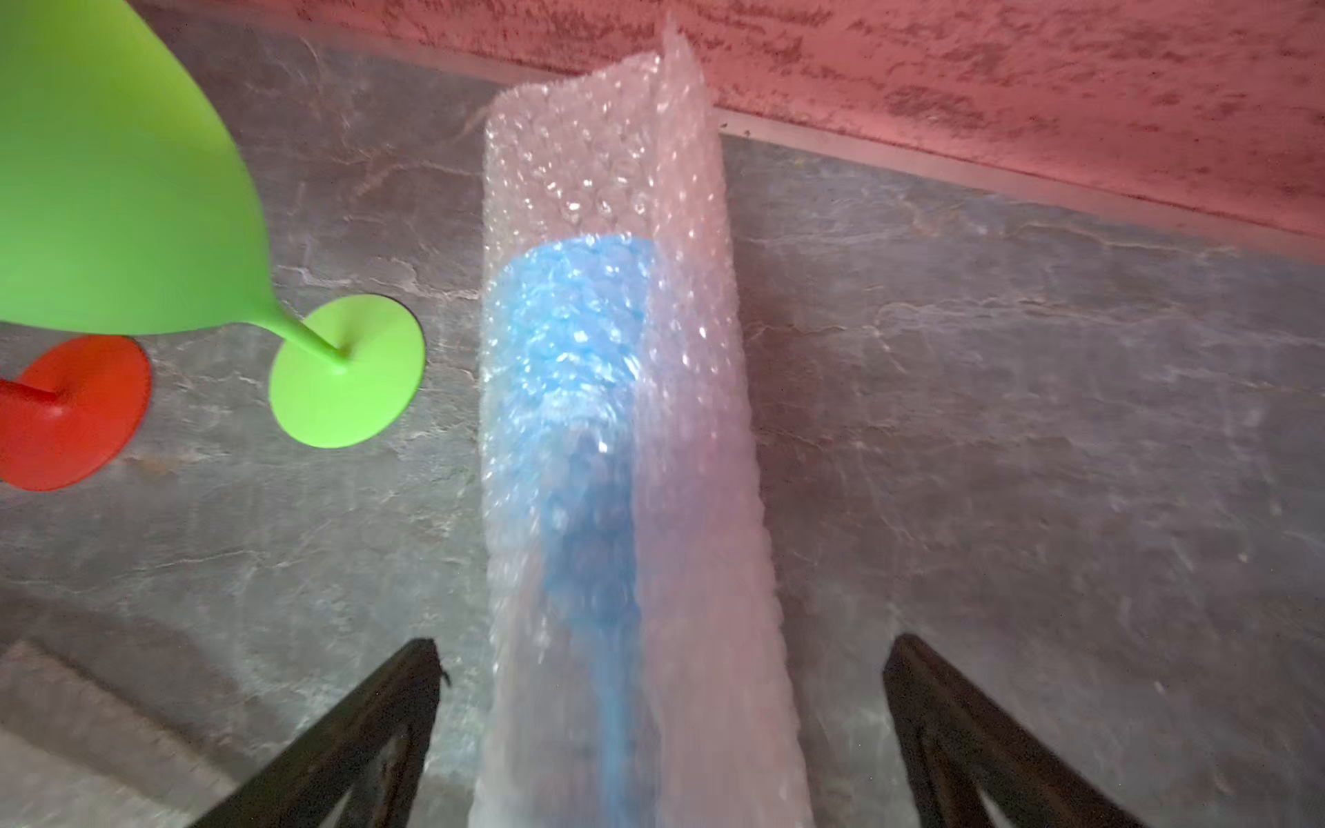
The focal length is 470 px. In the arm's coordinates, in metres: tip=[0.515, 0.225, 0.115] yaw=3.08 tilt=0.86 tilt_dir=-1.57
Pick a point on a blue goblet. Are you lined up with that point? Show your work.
Blue goblet: pixel (573, 337)
Where the gripper would land if lowered straight down: (661, 663)
Offset right in the image ≈ -0.024 m
Offset up in the image ≈ 0.075 m
Image right, in the arm's axes = (cos(yaw), sin(yaw)) = (cos(3.08), sin(3.08)) = (-0.998, 0.062)
Image up, in the arm's axes = (-sin(yaw), cos(yaw)) = (-0.062, -0.998)
Move = offset right · image right + offset up · image up = -0.024 · (-0.998, 0.062) + 0.075 · (-0.062, -0.998) = (0.019, -0.076) m
New position = tip + move = (0.515, 0.225) + (0.019, -0.076) = (0.534, 0.149) m
Length of the move = √(0.019² + (-0.076)²) = 0.078 m
Lined up (within 0.02 m)? 0.078 ≥ 0.02, so no
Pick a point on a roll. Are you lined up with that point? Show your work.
Roll: pixel (687, 466)
Where the gripper would land if lowered straight down: (661, 663)
Offset right in the image ≈ 0.006 m
Offset up in the image ≈ 0.043 m
Image right, in the arm's axes = (cos(yaw), sin(yaw)) = (cos(3.08), sin(3.08)) = (-0.998, 0.062)
Image up, in the arm's axes = (-sin(yaw), cos(yaw)) = (-0.062, -0.998)
Move = offset right · image right + offset up · image up = 0.006 · (-0.998, 0.062) + 0.043 · (-0.062, -0.998) = (-0.009, -0.043) m
New position = tip + move = (0.515, 0.225) + (-0.009, -0.043) = (0.506, 0.182) m
Length of the move = √((-0.009)² + (-0.043)²) = 0.044 m
Lined up (within 0.02 m)? 0.044 ≥ 0.02, so no
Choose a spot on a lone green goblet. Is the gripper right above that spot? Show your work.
Lone green goblet: pixel (348, 368)
Where the gripper would land if lowered straight down: (661, 663)
Offset right in the image ≈ -0.155 m
Offset up in the image ≈ 0.110 m
Image right, in the arm's axes = (cos(yaw), sin(yaw)) = (cos(3.08), sin(3.08)) = (-0.998, 0.062)
Image up, in the arm's axes = (-sin(yaw), cos(yaw)) = (-0.062, -0.998)
Move = offset right · image right + offset up · image up = -0.155 · (-0.998, 0.062) + 0.110 · (-0.062, -0.998) = (0.148, -0.119) m
New position = tip + move = (0.515, 0.225) + (0.148, -0.119) = (0.663, 0.106) m
Length of the move = √(0.148² + (-0.119)²) = 0.190 m
Lined up (within 0.02 m)? 0.190 ≥ 0.02, so no
